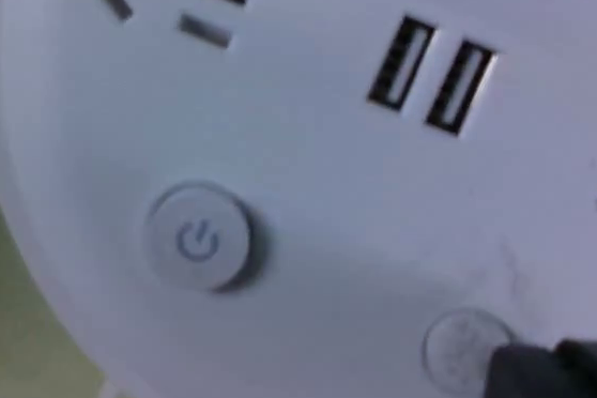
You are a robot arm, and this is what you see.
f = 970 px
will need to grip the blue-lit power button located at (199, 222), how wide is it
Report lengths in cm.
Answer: Roughly 1.5cm.
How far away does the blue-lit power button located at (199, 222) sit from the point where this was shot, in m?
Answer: It's about 0.139m away.
